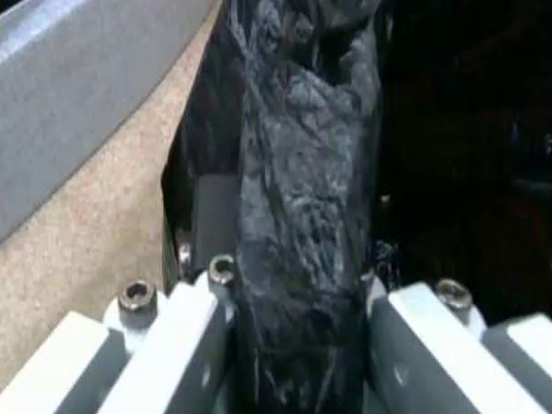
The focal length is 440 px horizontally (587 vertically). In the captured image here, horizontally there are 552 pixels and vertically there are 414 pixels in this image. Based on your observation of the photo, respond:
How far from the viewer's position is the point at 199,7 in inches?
27.43

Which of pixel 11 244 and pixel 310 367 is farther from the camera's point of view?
pixel 11 244

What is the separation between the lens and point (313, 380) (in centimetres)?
9.4

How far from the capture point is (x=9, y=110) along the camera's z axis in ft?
1.433

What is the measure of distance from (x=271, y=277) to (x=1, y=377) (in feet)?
1.529

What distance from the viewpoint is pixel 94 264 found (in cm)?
51.2

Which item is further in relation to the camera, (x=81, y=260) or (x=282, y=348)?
(x=81, y=260)

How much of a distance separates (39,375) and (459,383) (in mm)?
70

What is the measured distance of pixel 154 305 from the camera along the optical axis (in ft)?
0.310

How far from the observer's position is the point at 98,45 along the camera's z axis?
0.509 m

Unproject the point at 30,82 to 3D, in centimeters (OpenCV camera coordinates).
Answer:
(-26.6, -10.0, 44.5)

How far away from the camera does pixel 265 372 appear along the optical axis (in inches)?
3.72

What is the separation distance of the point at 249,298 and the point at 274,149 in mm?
24

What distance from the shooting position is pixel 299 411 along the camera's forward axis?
0.095 m

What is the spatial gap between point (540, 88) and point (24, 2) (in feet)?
1.527

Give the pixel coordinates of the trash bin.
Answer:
(302, 140)

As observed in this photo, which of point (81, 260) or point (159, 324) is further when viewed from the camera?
point (81, 260)

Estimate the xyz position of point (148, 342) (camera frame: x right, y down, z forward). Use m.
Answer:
(-0.024, 0.019, 0.082)
